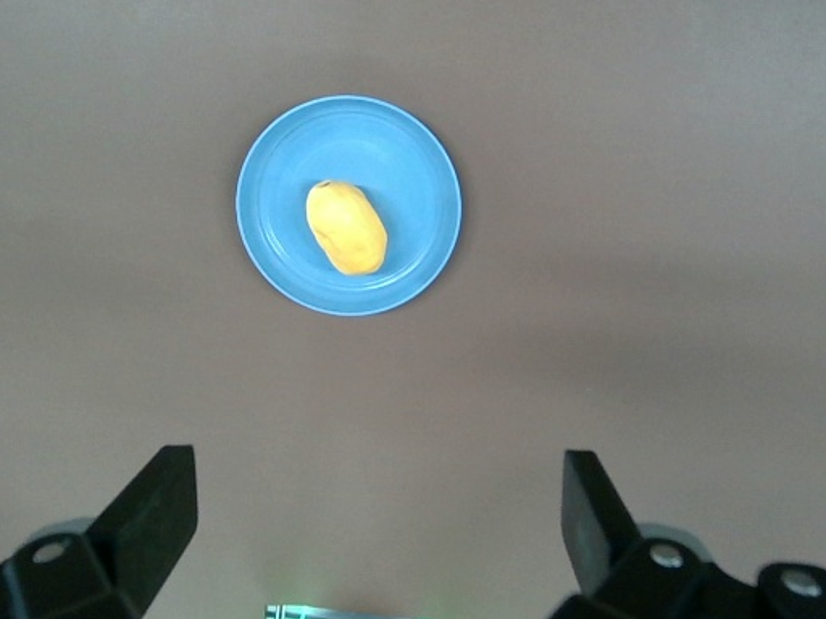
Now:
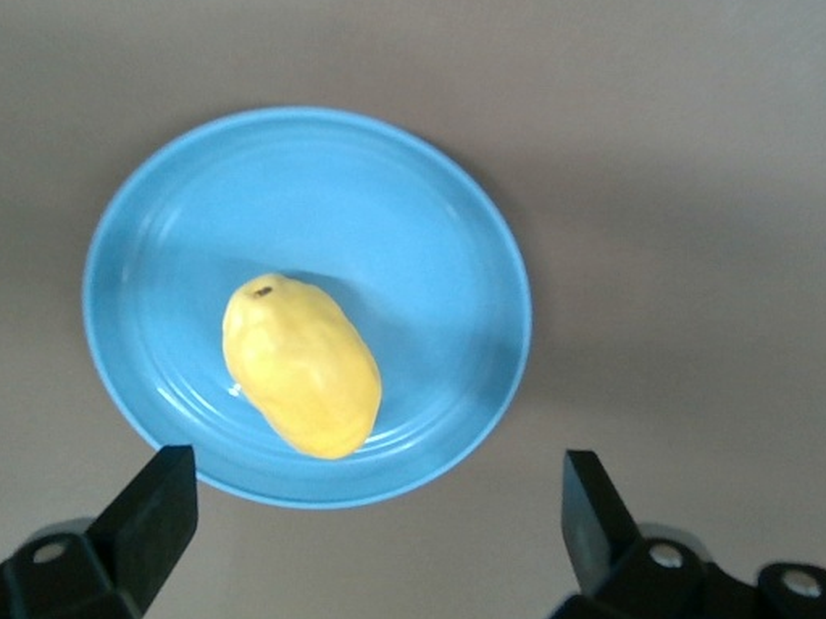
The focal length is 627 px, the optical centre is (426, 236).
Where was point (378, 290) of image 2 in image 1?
[384, 192]
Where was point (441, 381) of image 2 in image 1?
[419, 241]
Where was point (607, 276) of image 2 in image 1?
[504, 181]
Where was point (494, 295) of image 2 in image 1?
[443, 190]
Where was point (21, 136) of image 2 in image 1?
[207, 119]
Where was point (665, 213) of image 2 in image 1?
[530, 146]
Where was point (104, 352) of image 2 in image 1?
[245, 226]
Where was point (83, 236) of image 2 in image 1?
[233, 169]
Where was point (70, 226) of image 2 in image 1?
[227, 164]
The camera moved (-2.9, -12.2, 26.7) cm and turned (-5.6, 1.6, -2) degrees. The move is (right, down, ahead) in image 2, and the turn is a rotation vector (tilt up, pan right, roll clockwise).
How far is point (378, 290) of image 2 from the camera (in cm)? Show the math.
In image 1: (384, 192)
Lens distortion: small
With the camera's turn undone = (384, 192) rotated by (5.6, -1.6, 2) degrees = (368, 128)
Parallax in y = 128 − 290 = -162 px
Pixels from centre = 128 − 236 = -108 px
Depth = (focal length × move down − pixels from centre × move ahead) / parallax = (627 × (-12.2) − (-108) × 26.7) / (-162) = (-7649.4 − (-2883.6)) / (-162) = -4765.8 / (-162) = 29.4 cm
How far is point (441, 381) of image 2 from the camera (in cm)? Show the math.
In image 1: (419, 241)
Lens distortion: small
With the camera's turn undone = (419, 241) rotated by (5.6, -1.6, 2) degrees = (402, 179)
Parallax in y = 179 − 381 = -202 px
Pixels from centre = 179 − 236 = -57 px
Depth = (focal length × move down − pixels from centre × move ahead) / parallax = (627 × (-12.2) − (-57) × 26.7) / (-202) = (-7649.4 − (-1521.9)) / (-202) = -6127.5 / (-202) = 30.3 cm
